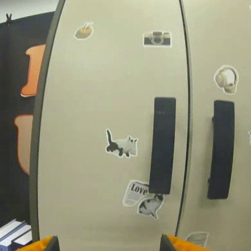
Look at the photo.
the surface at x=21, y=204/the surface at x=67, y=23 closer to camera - the surface at x=67, y=23
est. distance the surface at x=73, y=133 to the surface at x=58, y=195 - 0.118 m
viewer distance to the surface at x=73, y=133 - 0.311 m
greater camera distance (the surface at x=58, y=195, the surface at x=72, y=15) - the surface at x=72, y=15
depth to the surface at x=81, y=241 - 0.284 m
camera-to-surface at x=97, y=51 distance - 0.326 m
